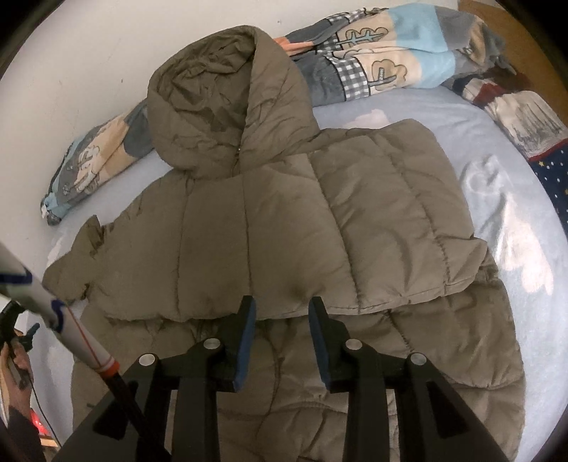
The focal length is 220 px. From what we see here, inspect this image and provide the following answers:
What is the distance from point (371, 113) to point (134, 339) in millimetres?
495

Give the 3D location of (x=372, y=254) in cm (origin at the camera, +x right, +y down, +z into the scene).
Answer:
(6.3, 0.7, 14.1)

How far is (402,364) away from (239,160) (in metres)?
0.301

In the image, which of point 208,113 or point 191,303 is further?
point 208,113

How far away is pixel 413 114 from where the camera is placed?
0.306m

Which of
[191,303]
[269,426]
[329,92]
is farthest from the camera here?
[329,92]

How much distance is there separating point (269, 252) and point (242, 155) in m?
0.187

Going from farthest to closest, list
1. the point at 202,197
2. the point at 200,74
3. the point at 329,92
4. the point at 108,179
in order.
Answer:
the point at 108,179 > the point at 329,92 > the point at 200,74 > the point at 202,197

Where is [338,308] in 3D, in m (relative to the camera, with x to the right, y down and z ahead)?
(0.039, 0.044, 0.140)

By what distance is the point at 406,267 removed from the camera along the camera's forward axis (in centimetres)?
13.1

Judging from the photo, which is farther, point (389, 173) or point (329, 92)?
point (329, 92)

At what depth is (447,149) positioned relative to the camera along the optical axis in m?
0.242

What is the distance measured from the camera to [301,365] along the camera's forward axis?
5.19 inches

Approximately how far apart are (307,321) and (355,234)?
72mm

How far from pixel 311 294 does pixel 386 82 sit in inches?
17.96

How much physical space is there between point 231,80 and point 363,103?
0.262 meters

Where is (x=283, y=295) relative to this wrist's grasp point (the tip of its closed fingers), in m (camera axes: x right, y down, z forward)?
(0.001, -0.002, 0.016)

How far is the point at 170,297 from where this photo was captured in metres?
0.173

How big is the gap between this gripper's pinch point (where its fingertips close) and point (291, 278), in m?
0.024

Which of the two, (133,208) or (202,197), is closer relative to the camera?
(202,197)

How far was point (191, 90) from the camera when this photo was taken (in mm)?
304

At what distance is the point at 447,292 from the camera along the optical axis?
12.7 cm

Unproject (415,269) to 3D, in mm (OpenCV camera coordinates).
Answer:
(93, 18, 130)

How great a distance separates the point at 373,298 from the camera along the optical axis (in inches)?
5.29

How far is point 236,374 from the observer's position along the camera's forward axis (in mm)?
66

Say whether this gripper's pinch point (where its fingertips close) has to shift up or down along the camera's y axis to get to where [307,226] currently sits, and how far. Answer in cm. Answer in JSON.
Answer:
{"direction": "up", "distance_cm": 5.0}

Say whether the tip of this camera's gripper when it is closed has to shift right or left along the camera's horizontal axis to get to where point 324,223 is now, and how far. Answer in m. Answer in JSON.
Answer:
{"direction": "right", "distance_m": 0.032}
